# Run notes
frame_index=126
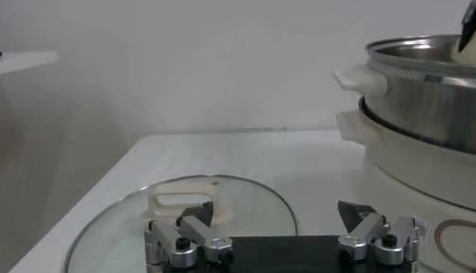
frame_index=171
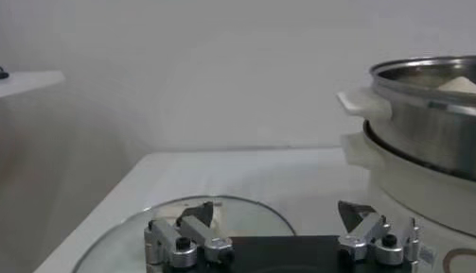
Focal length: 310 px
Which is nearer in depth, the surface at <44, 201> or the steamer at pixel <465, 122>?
the steamer at pixel <465, 122>
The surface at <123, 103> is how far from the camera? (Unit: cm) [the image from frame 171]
roughly 72.7 centimeters
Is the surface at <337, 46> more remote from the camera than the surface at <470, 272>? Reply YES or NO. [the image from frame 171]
YES
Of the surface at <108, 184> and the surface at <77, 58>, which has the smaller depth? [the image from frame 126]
the surface at <108, 184>
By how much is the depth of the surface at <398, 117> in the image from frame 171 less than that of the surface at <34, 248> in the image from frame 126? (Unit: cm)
12.0 centimeters
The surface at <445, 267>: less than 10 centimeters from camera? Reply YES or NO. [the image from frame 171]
NO
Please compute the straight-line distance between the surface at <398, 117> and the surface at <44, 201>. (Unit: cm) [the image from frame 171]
roughly 87.5 centimeters
